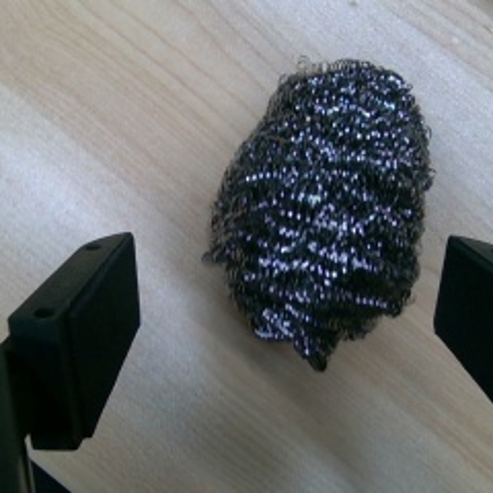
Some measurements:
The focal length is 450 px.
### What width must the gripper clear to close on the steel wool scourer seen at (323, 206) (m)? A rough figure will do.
0.05 m

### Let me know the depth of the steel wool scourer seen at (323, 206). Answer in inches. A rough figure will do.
4 in

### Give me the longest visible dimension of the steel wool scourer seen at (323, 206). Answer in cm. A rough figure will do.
7 cm

